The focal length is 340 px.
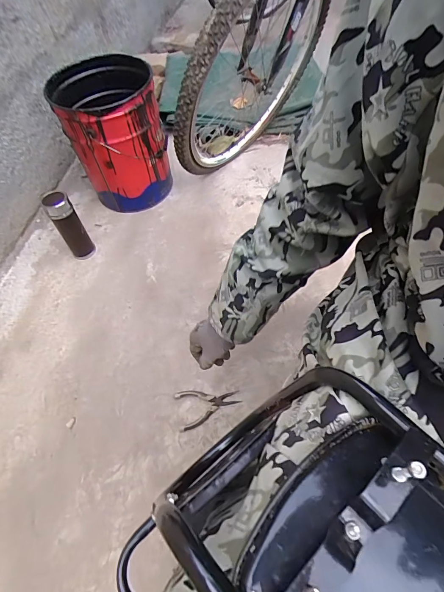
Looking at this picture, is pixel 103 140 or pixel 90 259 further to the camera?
pixel 90 259

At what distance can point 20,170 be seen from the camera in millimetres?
1046

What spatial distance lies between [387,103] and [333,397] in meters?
0.24

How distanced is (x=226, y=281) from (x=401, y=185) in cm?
31.6

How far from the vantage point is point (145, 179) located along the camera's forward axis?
1076 millimetres

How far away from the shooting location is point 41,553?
25.71 inches

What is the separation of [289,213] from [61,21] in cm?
120.8

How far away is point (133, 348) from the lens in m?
0.88

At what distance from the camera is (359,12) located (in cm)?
22.9

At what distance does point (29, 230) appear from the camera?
1103mm

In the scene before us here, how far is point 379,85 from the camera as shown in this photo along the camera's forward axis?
212 mm

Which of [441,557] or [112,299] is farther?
[112,299]

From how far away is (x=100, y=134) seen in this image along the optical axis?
88.9cm

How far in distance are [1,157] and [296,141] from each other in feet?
3.20

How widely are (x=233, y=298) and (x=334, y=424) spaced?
26.5cm

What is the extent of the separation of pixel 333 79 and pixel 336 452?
30.0 centimetres

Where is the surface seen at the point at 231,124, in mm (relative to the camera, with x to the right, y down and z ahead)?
(35, -653, 1281)

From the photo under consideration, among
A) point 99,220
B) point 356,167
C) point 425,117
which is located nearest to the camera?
point 425,117

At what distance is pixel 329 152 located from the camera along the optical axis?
289 mm

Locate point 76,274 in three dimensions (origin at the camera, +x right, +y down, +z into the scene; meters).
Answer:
(-0.439, -0.064, 1.012)

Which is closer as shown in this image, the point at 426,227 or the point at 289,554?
the point at 426,227

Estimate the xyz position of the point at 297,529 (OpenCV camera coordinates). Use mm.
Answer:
(56, 173, 249)

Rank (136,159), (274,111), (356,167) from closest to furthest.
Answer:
(356,167)
(136,159)
(274,111)
